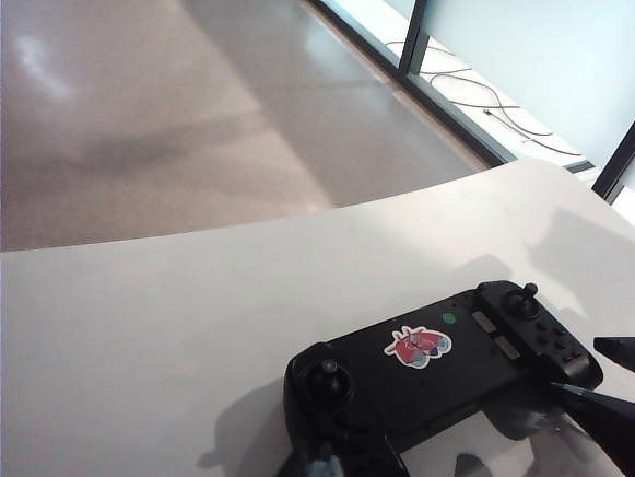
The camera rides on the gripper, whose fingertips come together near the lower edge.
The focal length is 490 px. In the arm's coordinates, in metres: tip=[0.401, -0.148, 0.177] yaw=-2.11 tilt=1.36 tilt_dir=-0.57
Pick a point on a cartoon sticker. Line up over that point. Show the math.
Cartoon sticker: pixel (416, 345)
Spot straight below the gripper: below the picture
Error right in the picture ≈ 0.073 m
Error up in the picture ≈ 0.181 m
Picture right, in the arm's axes = (cos(yaw), sin(yaw)) = (cos(-2.11), sin(-2.11)) = (-0.513, -0.858)
Picture up, in the arm's axes = (-sin(yaw), cos(yaw)) = (0.858, -0.513)
Move = error right × picture right + error up × picture up = 0.073 × (-0.513, -0.858) + 0.181 × (0.858, -0.513) = (0.118, -0.155) m
Goal = tip + move = (0.401, -0.148) + (0.118, -0.155) = (0.519, -0.303) m
Length of the move = √(0.118² + (-0.155)²) = 0.195 m
Lined up to begin with (within 0.02 m)? 0.195 ≥ 0.02, so no
